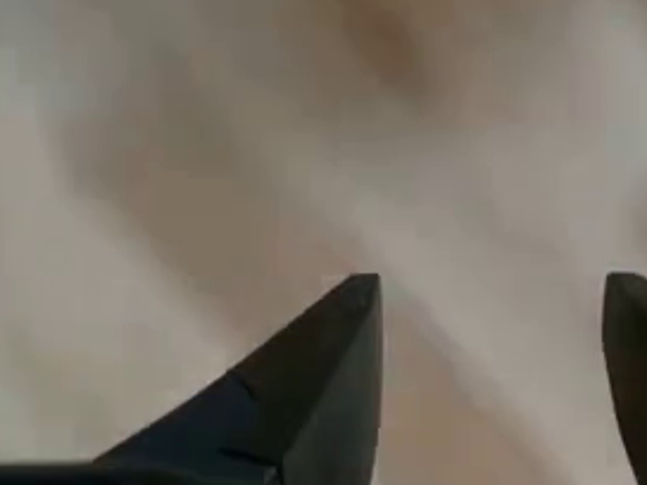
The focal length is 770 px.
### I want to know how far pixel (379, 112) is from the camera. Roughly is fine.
18 cm

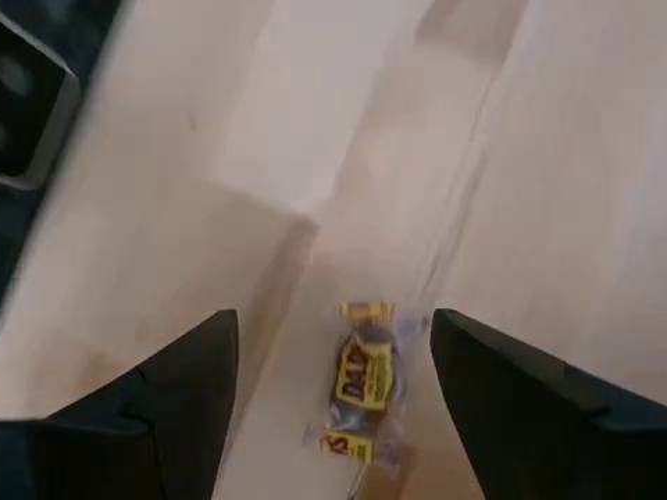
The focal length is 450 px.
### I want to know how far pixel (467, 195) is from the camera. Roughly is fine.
15 cm

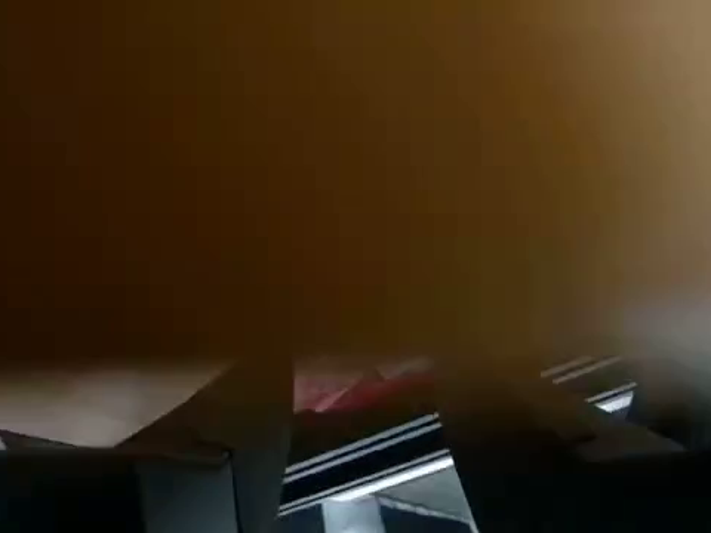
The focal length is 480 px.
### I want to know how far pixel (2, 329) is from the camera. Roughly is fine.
11 cm

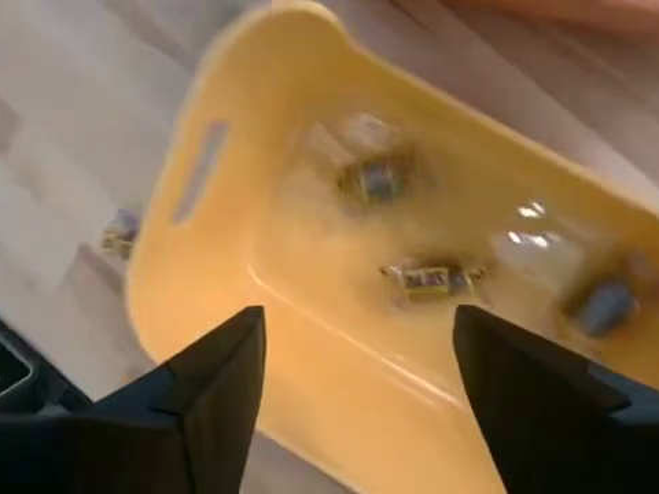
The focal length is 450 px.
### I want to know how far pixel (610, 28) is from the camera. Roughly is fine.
18 cm

